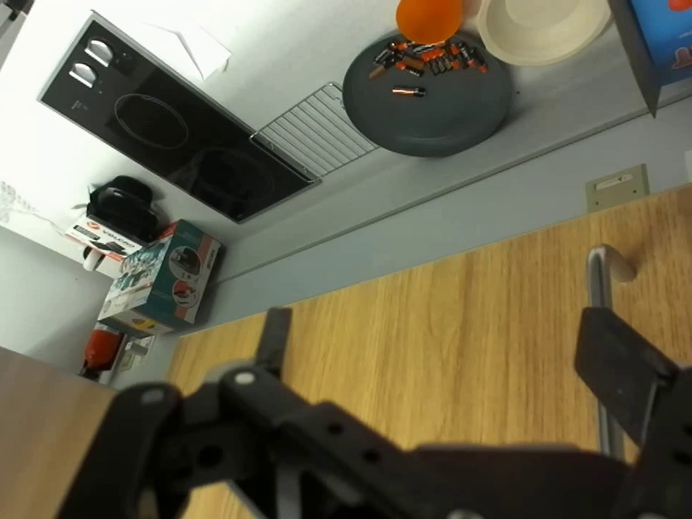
Okay, the point at (519, 391) versus the point at (179, 42): which one's closer to the camera?
the point at (519, 391)
does the point at (52, 34) exceed 200 cm in distance from the camera
Return a boolean.
false
Compute the depth of the point at (472, 32) in camera coordinates.
approx. 73.1 cm
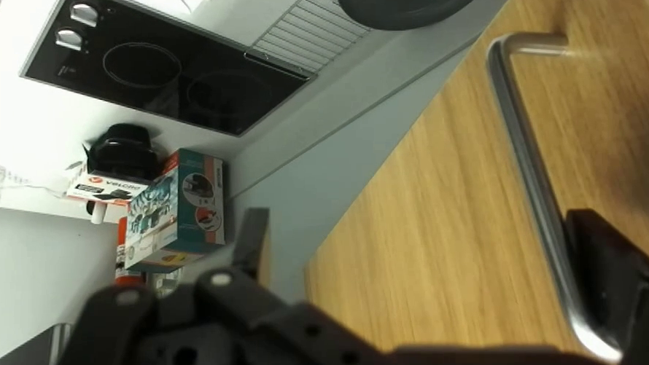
Okay, the point at (95, 186) versus the point at (548, 239): which one's closer to the camera?
the point at (548, 239)
does the point at (149, 184) exceed 300 cm in distance from the camera
Return a boolean.
false
Compute the depth of the point at (93, 111) in camera coordinates.
approx. 114.8 cm
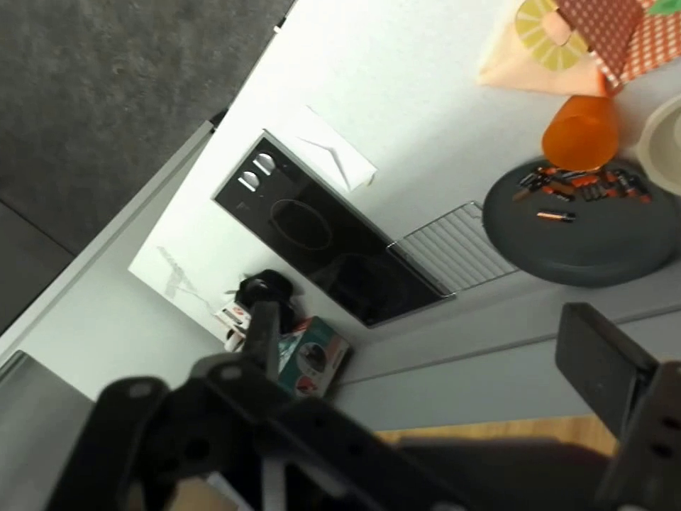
Okay, the point at (184, 365) versus the point at (357, 48): which one's closer to the camera?
the point at (357, 48)
does the point at (382, 217) exceed 200 cm in distance from the camera
Return a boolean.
false
Compute the depth of the point at (480, 233) in camera coordinates.
approx. 90.4 cm
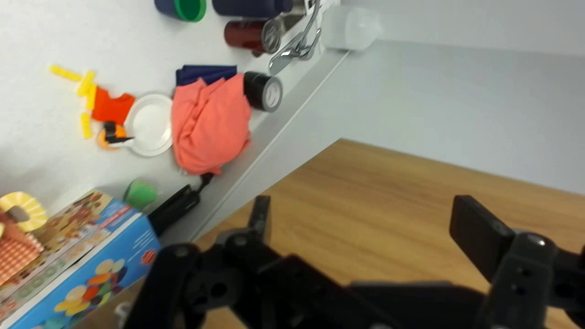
Okay, the point at (383, 299) versus the point at (114, 202): which one's closer to the camera?
the point at (383, 299)
does the point at (463, 15) exceed 80 cm in distance from the camera
Return a boolean.
true
Compute the depth of the point at (502, 124) in camera coordinates.
approx. 100.1 cm
